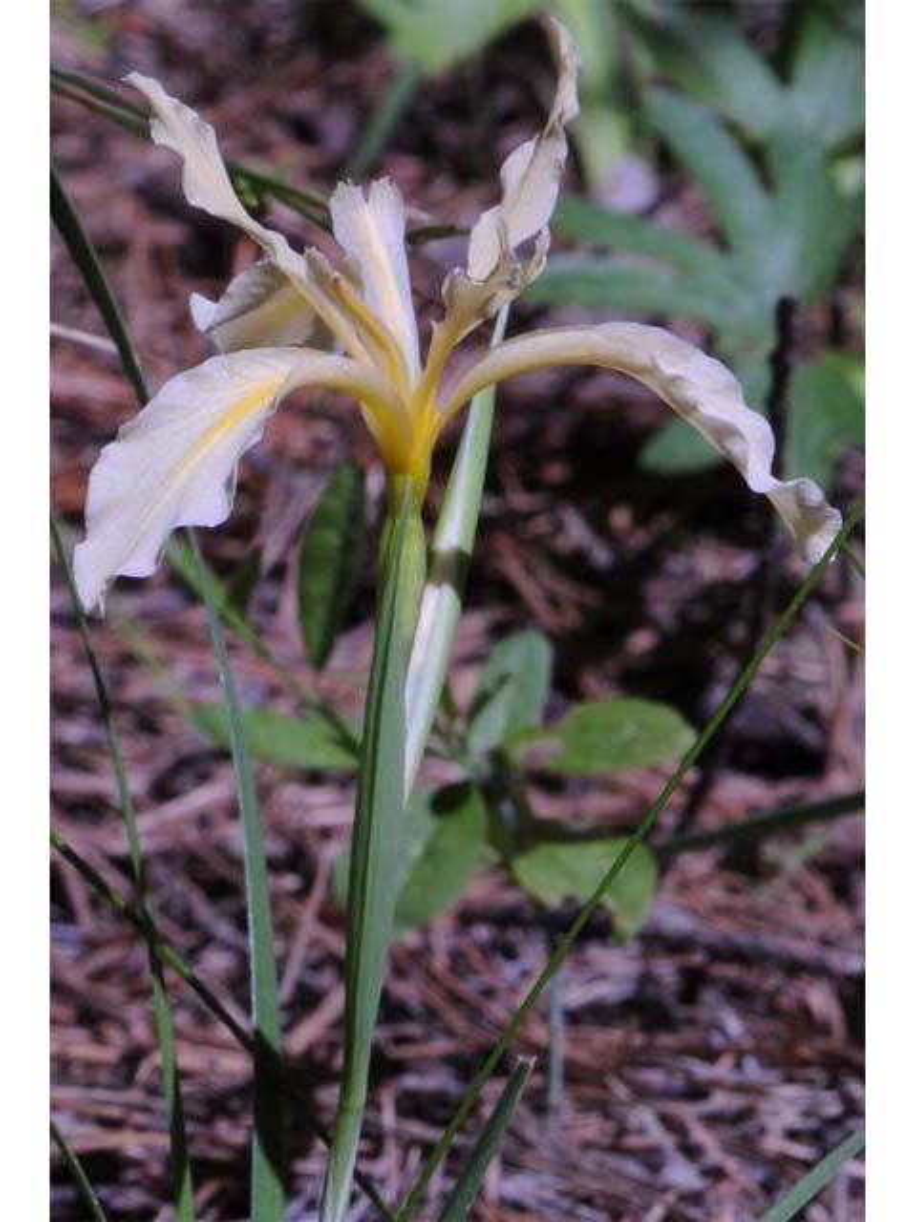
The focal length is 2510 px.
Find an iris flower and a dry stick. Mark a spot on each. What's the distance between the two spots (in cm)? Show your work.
Iris flower: pixel (379, 350), depth ≈ 28.7 cm
Dry stick: pixel (768, 550), depth ≈ 40.6 cm
Gap in the image plane ≈ 6.3 cm
Depth gap = 40.6 - 28.7 = 11.9 cm
Straight-line distance = √(gap in the image plane² + depth gap²) = √(6.3² + 11.9²) = 13.5 cm
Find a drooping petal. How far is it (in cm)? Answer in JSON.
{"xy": [682, 396], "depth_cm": 27.1}
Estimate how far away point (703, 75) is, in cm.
50.8
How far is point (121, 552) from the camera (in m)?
0.258
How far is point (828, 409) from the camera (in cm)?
42.6
